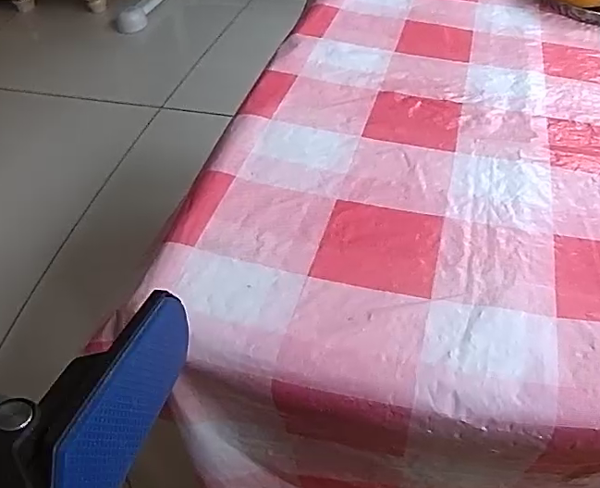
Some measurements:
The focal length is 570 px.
[request] nearer the camera? the surface at (563,281) or the surface at (474,206)
[reply] The surface at (563,281).
[request] what depth is the surface at (578,63) at
[reply] Approx. 377 mm.
[request] Between the surface at (563,281) and the surface at (578,63), what's the distance?
[reply] Approx. 221 mm.
[request] Could you check which is nearer to the camera, the surface at (378,472) or the surface at (298,154)?
[reply] The surface at (378,472).
[request] Quick sanity check: the surface at (520,227) more than 100 mm out from the camera? Write 1 for yes and 0 for no.
[reply] 1
[request] how far away is the surface at (275,115) from the camera in this shot
[reply] Approx. 344 mm.
